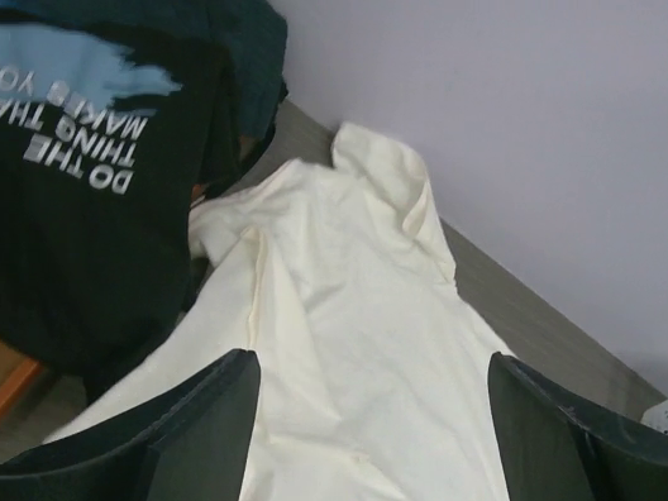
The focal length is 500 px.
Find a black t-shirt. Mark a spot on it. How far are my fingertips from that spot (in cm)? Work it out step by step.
Where the fingertips would meet: pixel (373, 367), depth ≈ 14.9 cm
Black t-shirt: pixel (106, 119), depth ≈ 29.2 cm
Ahead = object depth − fingertip depth = 29.2 − 14.9 = 14.3 cm
Right of the fingertips ≈ -16.1 cm
Down from the fingertips ≈ -12.9 cm
Distance = √(ahead² + right² + down²) = √(14.3² + (-16.1)² + (-12.9)²) = 25.1 cm
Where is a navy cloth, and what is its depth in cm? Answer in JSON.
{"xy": [247, 25], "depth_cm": 38.4}
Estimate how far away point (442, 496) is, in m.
0.476
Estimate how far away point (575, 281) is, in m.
0.612
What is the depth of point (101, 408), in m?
0.294
